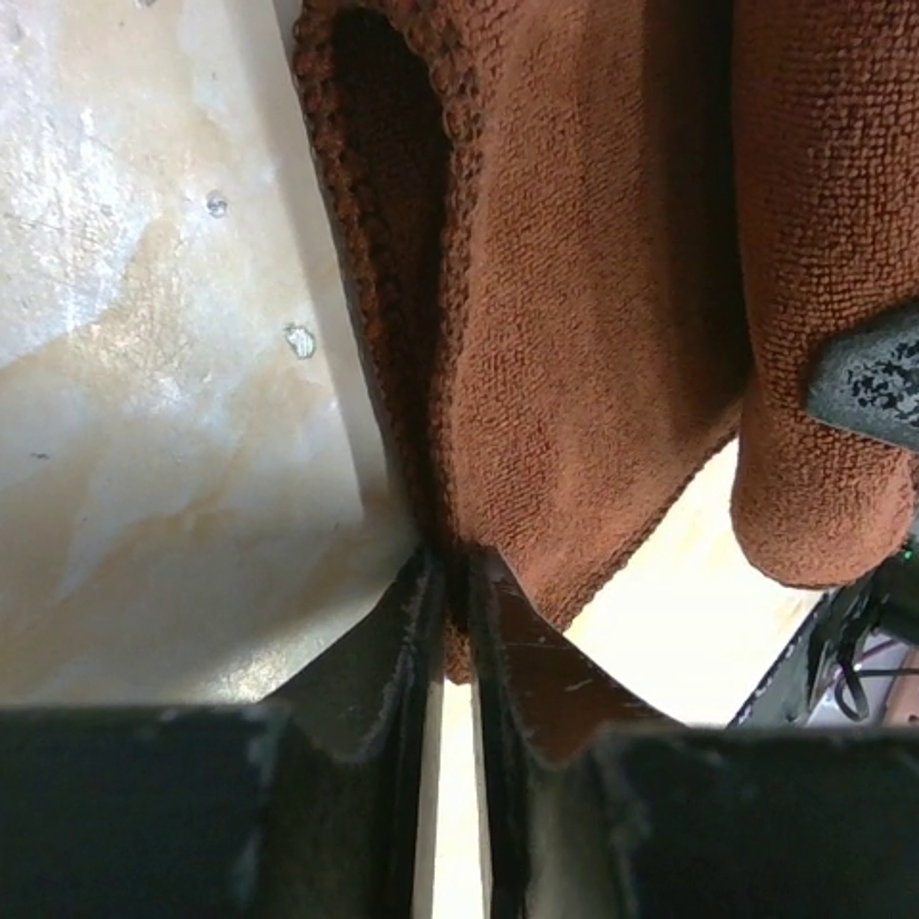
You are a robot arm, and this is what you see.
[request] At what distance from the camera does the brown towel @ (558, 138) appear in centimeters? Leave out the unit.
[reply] 13
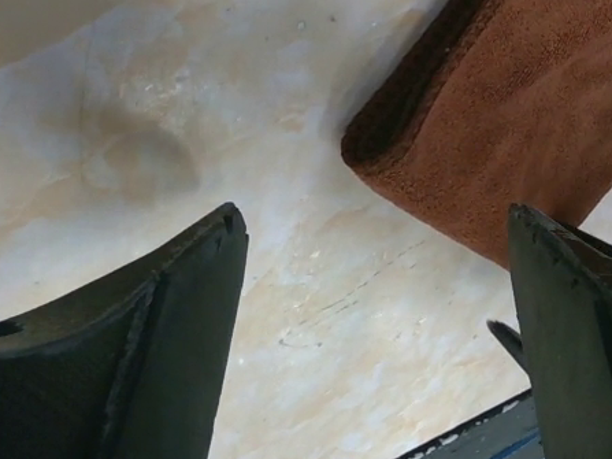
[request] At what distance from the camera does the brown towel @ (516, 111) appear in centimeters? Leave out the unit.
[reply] 22
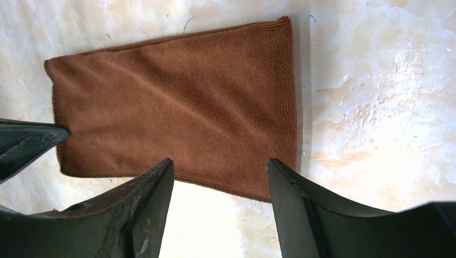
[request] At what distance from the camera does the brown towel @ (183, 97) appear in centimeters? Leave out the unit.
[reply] 22
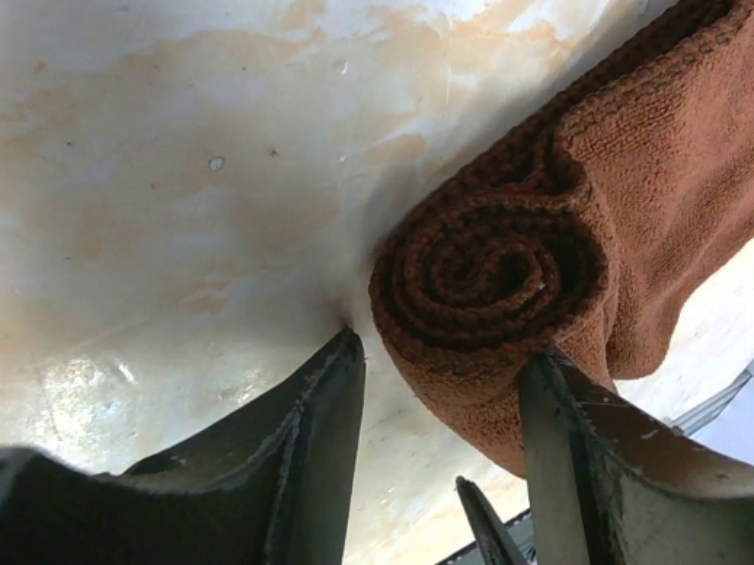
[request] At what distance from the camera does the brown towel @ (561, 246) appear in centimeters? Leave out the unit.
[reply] 14
